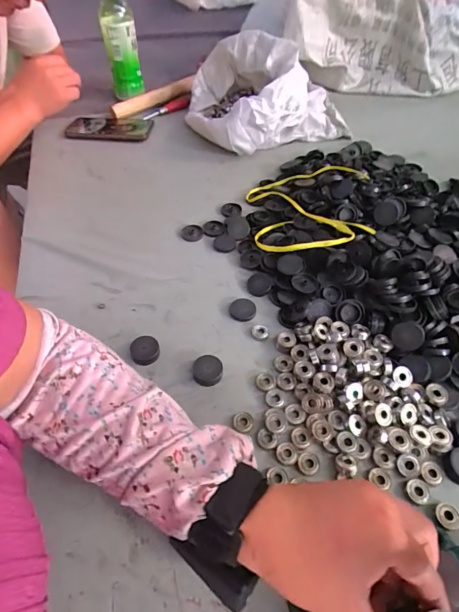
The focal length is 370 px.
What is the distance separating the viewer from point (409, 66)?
0.842 m

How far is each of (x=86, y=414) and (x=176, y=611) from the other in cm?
17.2

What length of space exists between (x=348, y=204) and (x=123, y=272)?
1.093 ft

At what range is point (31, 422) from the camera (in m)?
0.277

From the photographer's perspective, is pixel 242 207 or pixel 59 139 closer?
pixel 242 207

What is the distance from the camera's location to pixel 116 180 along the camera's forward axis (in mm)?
651

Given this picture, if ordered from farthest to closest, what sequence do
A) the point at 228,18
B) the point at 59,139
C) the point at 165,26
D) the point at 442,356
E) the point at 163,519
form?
the point at 228,18, the point at 165,26, the point at 59,139, the point at 442,356, the point at 163,519

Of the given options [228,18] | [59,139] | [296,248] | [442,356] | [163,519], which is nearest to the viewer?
[163,519]

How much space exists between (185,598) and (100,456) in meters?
0.141

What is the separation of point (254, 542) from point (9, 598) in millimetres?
133

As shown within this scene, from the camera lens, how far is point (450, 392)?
0.392 m

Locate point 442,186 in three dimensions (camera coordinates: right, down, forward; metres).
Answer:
(0.364, -0.205, 0.640)

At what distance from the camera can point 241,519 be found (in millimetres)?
235

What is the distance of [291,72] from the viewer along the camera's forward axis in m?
0.650

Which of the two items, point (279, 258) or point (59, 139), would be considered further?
point (59, 139)

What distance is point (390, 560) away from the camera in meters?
0.221

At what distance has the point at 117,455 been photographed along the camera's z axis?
0.857 feet

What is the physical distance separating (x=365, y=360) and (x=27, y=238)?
488 mm

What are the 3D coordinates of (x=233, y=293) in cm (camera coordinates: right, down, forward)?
(0.6, -1.6, 49.4)

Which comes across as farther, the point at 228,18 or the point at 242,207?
the point at 228,18

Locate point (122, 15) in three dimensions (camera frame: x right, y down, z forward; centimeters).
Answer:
(-20.4, -55.2, 71.1)

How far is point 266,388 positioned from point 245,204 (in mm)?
329

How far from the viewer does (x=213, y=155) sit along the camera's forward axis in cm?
69.7
